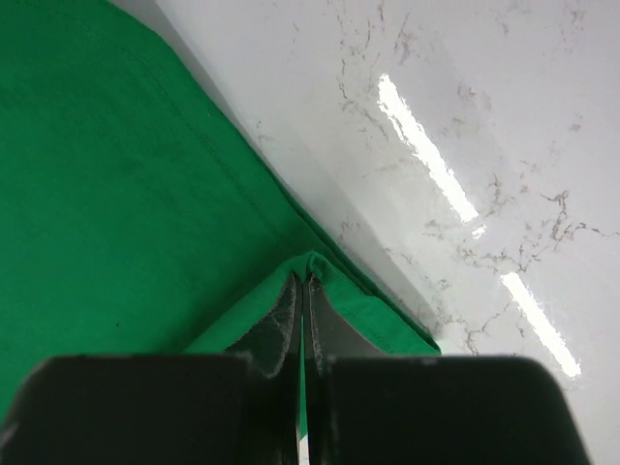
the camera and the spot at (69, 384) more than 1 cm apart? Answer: Yes.
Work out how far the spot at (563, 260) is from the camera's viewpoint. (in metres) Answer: 0.178 m.
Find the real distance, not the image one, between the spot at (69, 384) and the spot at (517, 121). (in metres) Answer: 0.167 m.
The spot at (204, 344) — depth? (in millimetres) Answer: 207 mm.
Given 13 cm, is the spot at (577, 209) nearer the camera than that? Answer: No.
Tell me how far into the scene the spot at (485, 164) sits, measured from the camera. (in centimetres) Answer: 15.9 cm.
